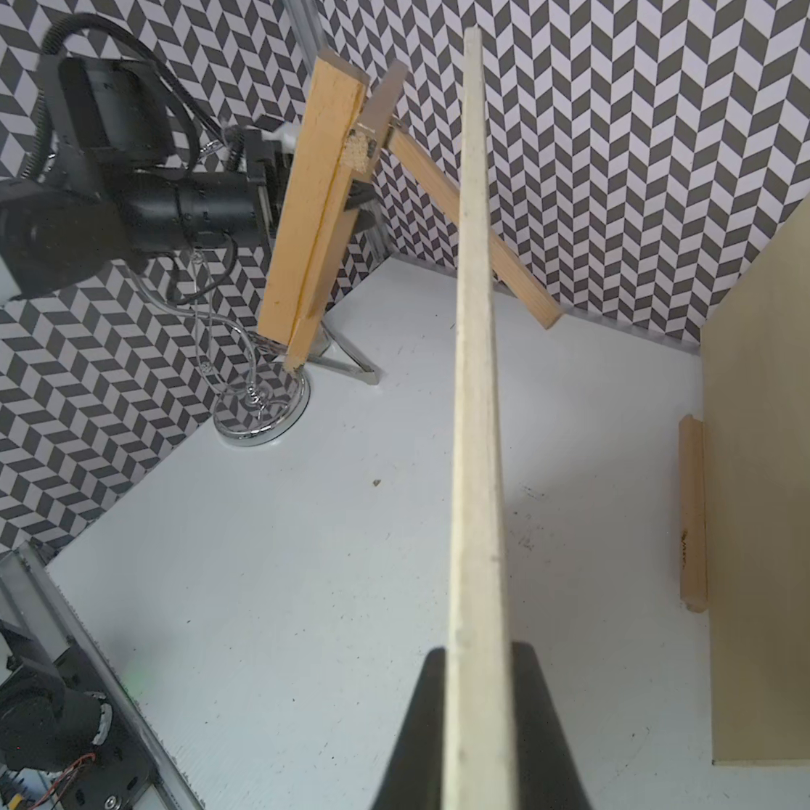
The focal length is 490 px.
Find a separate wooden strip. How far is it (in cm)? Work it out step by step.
Location: (688, 430)
Opposite edges: (689, 415), (694, 611)
Apparent size = √((694 - 689)² + (611 - 415)²) = 196 px
Real size ≈ 20.1 cm
Distance = focal length · real size / apparent size = 490 · 20.1 / 196 = 50.2 cm
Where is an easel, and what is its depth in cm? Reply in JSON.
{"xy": [296, 294], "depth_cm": 33.9}
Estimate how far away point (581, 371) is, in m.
0.671
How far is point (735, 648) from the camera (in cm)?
39.0
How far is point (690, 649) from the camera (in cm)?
44.4
